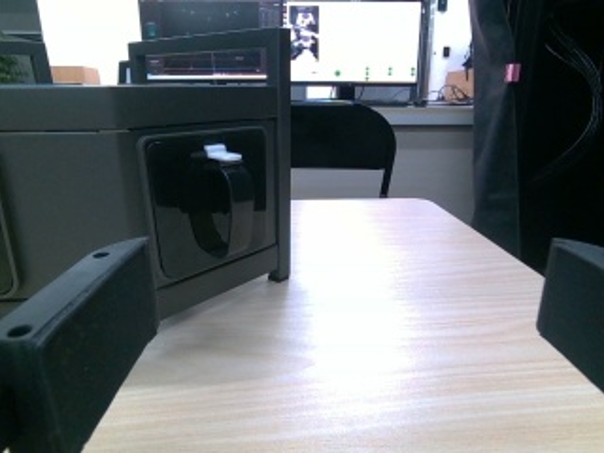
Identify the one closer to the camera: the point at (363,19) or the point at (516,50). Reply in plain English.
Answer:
The point at (516,50) is nearer.
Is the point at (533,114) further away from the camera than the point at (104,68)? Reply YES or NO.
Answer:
NO
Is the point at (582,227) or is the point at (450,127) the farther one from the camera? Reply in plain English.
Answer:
the point at (450,127)
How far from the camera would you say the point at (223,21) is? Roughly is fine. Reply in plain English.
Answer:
It's 1.8 m away.
